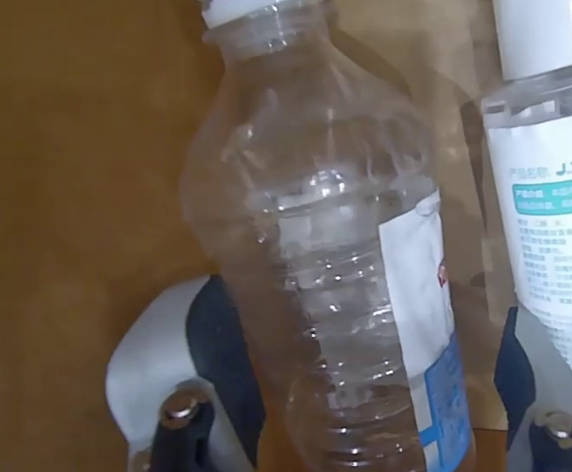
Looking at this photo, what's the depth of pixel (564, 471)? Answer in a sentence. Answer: The depth is 65 mm.
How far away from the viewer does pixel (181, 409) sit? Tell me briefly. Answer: Somewhere near 90 mm.
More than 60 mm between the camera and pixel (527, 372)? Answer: yes
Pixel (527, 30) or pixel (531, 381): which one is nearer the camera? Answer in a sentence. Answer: That would be pixel (531, 381).
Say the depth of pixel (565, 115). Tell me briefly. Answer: 103 mm from the camera.
